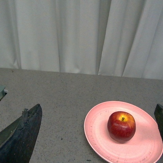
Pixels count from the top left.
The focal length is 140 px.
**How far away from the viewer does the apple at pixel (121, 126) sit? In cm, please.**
34.5 cm

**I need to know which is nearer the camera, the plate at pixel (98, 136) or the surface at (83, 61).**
the plate at pixel (98, 136)

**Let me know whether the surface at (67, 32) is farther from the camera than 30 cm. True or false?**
true

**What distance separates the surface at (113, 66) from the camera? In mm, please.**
686 mm

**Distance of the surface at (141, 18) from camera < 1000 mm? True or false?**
true

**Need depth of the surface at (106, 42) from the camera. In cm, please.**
60.3 cm

